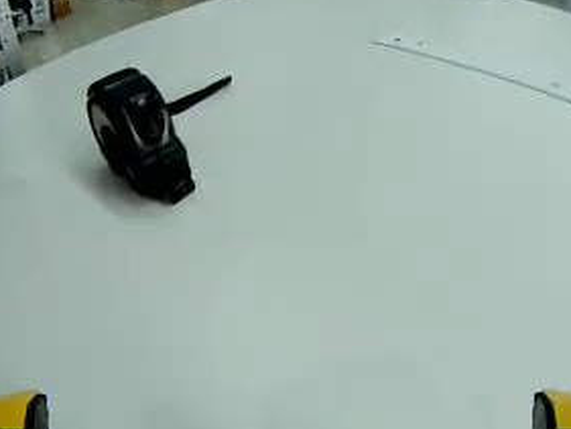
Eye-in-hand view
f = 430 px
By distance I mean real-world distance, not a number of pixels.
[request] How much is the distance from the spot at pixel x=482, y=11 to the spot at pixel x=228, y=145?
[reply] 65.6 centimeters
[request] Guess how far the spot at pixel x=482, y=11 is from the lens.
[reply] 71.6 centimeters
[request] Figure out whether the spot at pixel x=450, y=342 or the spot at pixel x=228, y=145 is nearer the camera.
[reply] the spot at pixel x=450, y=342
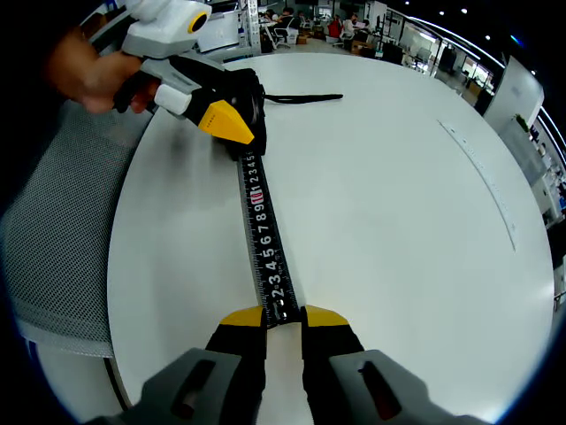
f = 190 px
[request] How much is the distance from the spot at pixel x=297, y=198 to the spot at pixel x=375, y=236?
[reply] 7.6 centimeters
[request] Guess how far the spot at pixel x=297, y=198 is from the lens.
[reply] 16.5 centimeters
[request] Figure out whether the spot at pixel x=375, y=236 or the spot at pixel x=233, y=317 is nearer the camera.
[reply] the spot at pixel x=233, y=317
